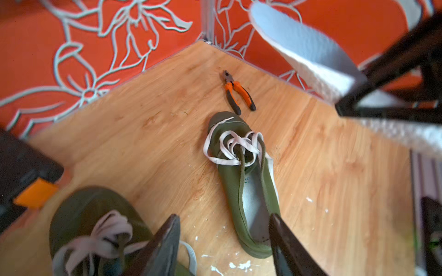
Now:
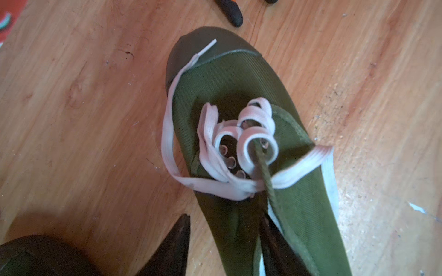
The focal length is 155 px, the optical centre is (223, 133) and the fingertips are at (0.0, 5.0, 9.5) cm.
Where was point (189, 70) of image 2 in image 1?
[222, 123]
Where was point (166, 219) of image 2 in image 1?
[190, 193]
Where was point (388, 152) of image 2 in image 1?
[297, 174]
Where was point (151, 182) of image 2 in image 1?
[185, 172]
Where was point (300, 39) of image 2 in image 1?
[263, 125]
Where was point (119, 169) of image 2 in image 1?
[167, 163]
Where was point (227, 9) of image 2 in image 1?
[235, 108]
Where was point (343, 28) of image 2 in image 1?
[279, 126]
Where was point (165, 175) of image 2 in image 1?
[194, 170]
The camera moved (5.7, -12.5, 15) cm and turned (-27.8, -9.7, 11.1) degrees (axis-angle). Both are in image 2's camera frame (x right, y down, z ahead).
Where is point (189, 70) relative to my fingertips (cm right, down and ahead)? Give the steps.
Match in image 1: (222, 123)
Lens distortion: small
Without the rotation = (222, 123) rotated by (27.8, 9.7, -11.1) degrees = (240, 35)
Disparity in x = 240 - 189 = 51 px
Pixels from centre = 240 - 223 = 17 px
Depth = (focal length · move right - pixels from centre · move ahead) / disparity = (155 · 5.7 - 17 · 15) / 51 = (883.5 - 255) / 51 = 628.5 / 51 = 12.3 cm
Right of the camera ≈ -2.7 cm
Down from the camera ≈ -4.7 cm
From the fingertips = (right, down, depth) - fingertips = (-2.7, -4.7, 12.3) - (0.0, 5.0, 9.5) = (-2.7, -9.7, 2.8) cm
Would the fingertips close on that exact spot? no
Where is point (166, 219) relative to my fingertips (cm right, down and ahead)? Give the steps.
Match in image 1: (190, 193)
Lens distortion: small
Without the rotation = (190, 193) rotated by (27.8, 9.7, -11.1) degrees = (222, 117)
Disparity in y = 117 - 219 = -102 px
Pixels from centre = 117 - 133 = -16 px
Depth = (focal length · move down - pixels from centre · move ahead) / disparity = (155 · (-12.5) - (-16) · 15) / (-102) = (-1937.5 - (-240)) / (-102) = -1697.5 / (-102) = 16.6 cm
Right of the camera ≈ -6.2 cm
Down from the camera ≈ 8.6 cm
From the fingertips = (right, down, depth) - fingertips = (-6.2, 8.6, 16.6) - (0.0, 5.0, 9.5) = (-6.2, 3.6, 7.1) cm
Would the fingertips close on that exact spot? no
